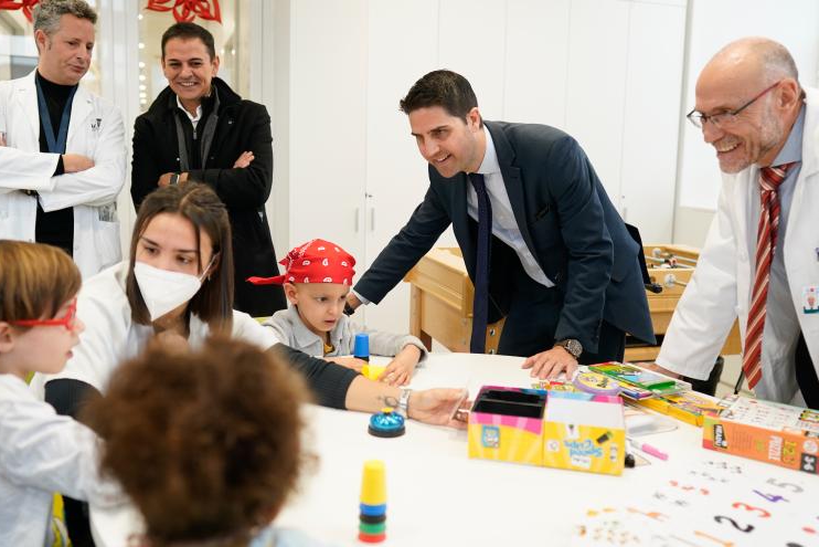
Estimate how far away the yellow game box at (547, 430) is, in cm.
134.4
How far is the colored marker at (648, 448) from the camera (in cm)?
141.0
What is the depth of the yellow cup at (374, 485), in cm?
108.5
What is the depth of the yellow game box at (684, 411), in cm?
161.1
